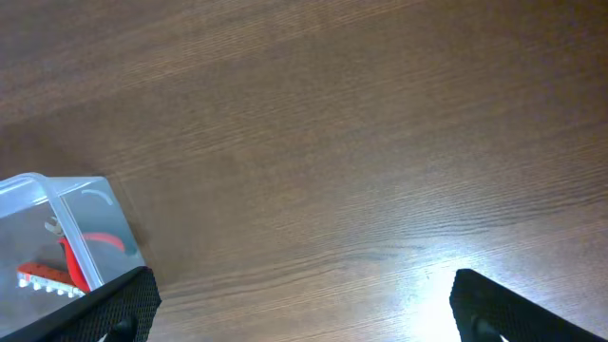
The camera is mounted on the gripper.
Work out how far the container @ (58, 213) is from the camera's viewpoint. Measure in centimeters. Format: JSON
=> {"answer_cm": 26.8}
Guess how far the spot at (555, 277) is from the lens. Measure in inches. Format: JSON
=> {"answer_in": 14.3}
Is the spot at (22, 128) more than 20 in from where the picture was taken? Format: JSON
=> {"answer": false}
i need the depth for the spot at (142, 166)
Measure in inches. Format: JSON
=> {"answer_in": 14.4}
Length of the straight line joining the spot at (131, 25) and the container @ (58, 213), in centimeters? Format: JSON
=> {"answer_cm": 22.4}
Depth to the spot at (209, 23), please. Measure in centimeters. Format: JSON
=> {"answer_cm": 35.2}
